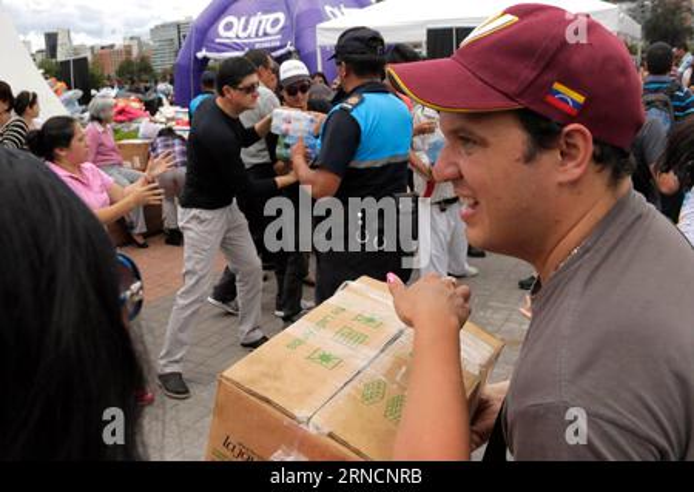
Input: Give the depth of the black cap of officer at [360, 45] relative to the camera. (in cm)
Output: 443.0 cm.
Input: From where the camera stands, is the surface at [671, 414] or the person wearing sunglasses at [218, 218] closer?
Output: The surface at [671, 414].
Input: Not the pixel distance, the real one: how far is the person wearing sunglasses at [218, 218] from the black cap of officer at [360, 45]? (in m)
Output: 1.199 m.
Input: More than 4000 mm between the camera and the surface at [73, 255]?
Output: Nope.
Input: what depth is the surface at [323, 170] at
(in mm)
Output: 4361 mm.
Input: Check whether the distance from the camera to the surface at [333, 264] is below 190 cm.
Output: Nope.
